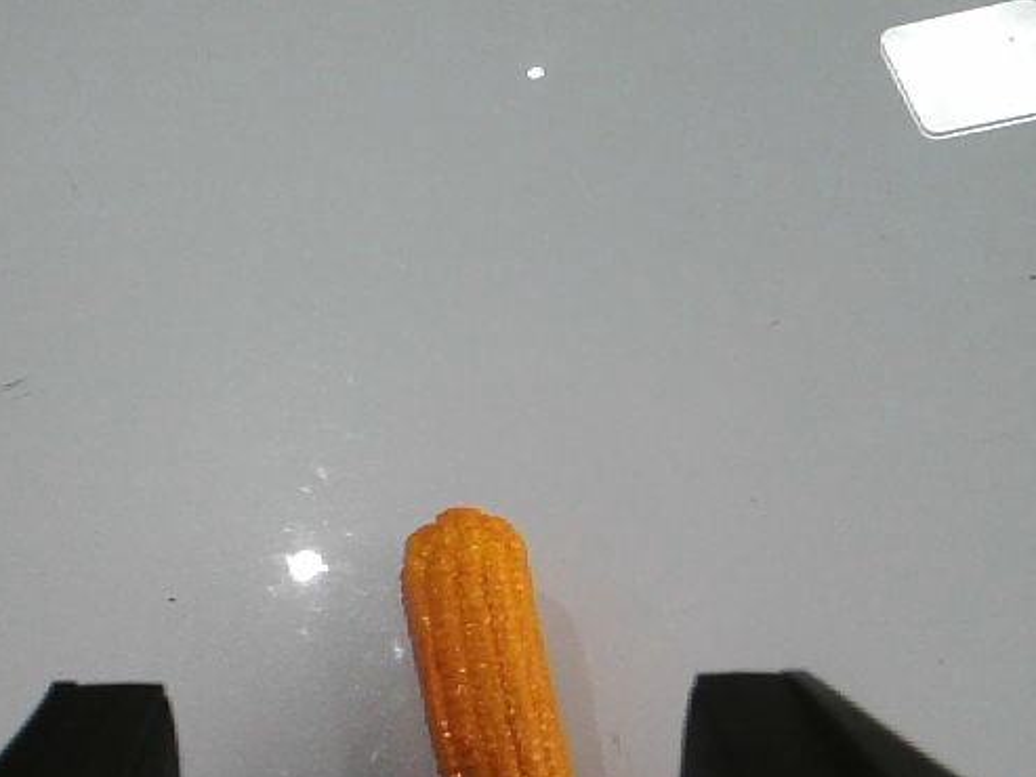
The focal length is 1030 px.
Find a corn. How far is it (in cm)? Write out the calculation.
Pixel: (501, 742)
Edges: (432, 733), (555, 706)
Apparent span = √((555 − 432)² + (733 − 706)²) = 126 px
Actual span ≈ 4.0 cm
Distance from the camera = focal length × actual span ÷ apparent span = 1030 × 4.0 ÷ 126 = 32.7 cm
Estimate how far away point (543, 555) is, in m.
0.393
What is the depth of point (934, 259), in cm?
42.7
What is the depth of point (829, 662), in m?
0.349
